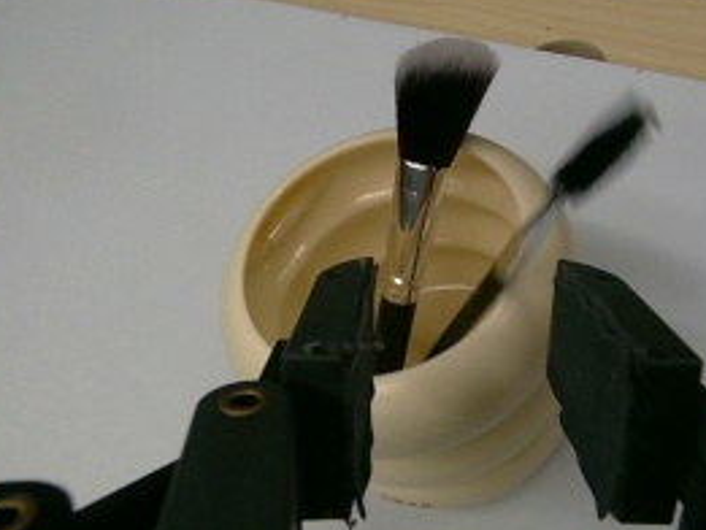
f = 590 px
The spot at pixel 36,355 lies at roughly 317mm from the camera.
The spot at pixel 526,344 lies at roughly 138mm from the camera.
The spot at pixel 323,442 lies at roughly 74mm from the camera.
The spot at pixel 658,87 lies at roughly 282mm from the camera.
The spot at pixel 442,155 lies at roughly 163mm from the camera.
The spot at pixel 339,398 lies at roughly 73mm from the camera.
